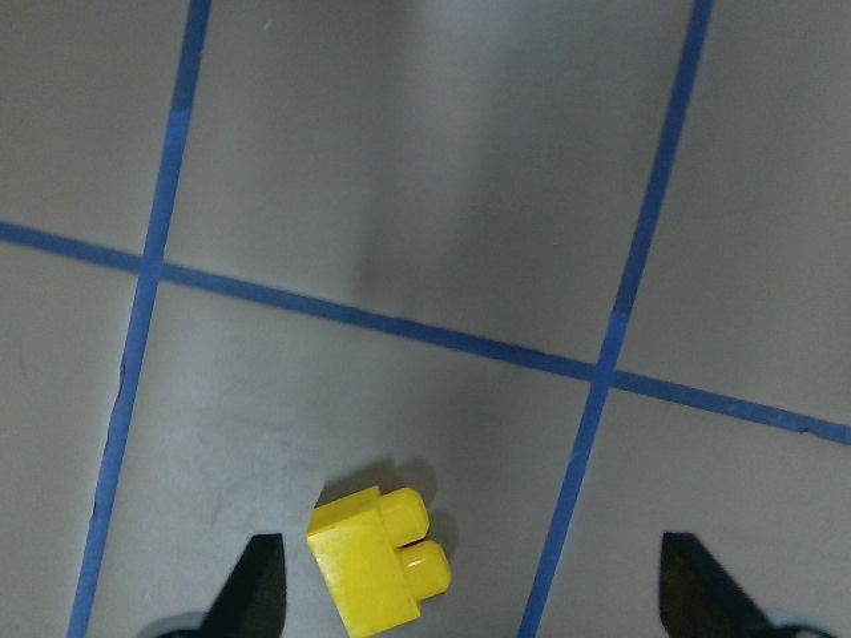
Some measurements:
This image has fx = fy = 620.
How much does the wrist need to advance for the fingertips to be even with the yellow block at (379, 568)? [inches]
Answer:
About 5.2 in
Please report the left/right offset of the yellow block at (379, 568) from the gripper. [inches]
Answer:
Left: 1.5 in
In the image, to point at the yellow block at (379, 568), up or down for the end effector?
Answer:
Down
